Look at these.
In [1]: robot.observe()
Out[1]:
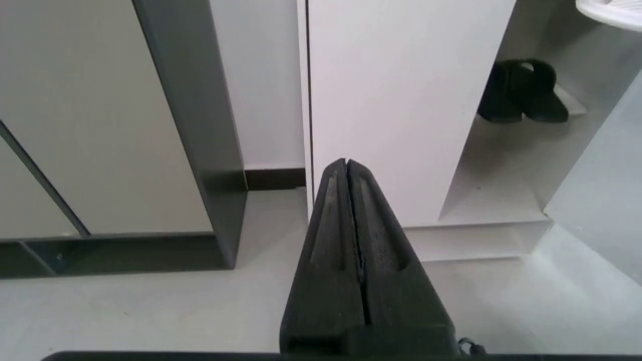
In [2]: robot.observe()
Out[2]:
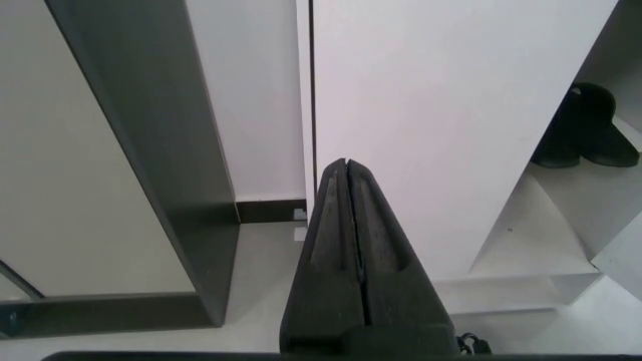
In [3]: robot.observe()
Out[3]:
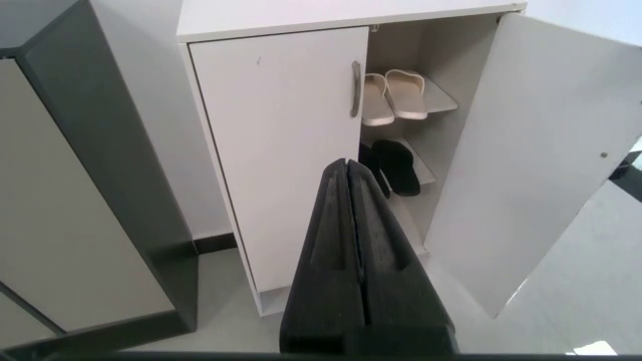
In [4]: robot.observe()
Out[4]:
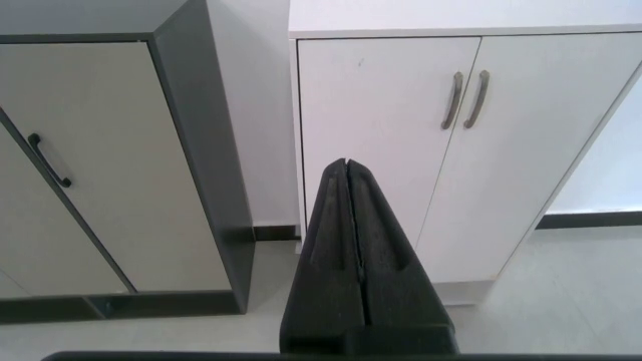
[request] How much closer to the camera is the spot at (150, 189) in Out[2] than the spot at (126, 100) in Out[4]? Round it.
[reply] 10 centimetres
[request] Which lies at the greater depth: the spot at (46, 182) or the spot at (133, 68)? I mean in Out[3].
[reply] The spot at (133, 68)
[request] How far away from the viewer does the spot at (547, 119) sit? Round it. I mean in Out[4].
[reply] 51 centimetres
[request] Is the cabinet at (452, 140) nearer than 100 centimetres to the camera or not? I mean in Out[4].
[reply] Yes
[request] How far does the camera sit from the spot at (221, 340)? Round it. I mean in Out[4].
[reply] 86 centimetres
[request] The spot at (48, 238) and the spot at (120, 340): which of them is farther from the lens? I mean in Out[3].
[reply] The spot at (120, 340)
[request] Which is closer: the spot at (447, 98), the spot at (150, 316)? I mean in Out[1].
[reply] The spot at (447, 98)
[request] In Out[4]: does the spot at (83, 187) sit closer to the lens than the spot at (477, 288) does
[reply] Yes
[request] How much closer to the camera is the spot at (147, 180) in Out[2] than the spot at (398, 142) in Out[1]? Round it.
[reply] 15 centimetres
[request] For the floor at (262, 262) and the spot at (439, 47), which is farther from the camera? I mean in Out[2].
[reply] The floor at (262, 262)
